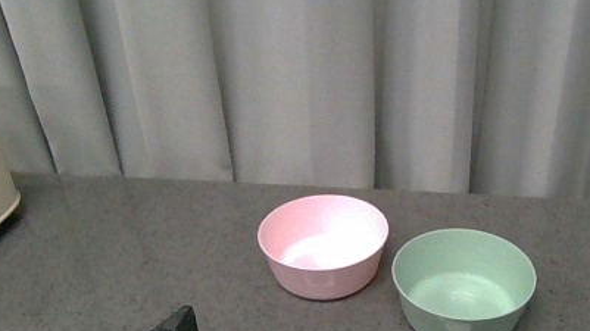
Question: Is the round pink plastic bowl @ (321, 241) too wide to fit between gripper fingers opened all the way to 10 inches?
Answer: No.

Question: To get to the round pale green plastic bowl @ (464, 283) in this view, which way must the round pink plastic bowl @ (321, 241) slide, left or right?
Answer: Right.

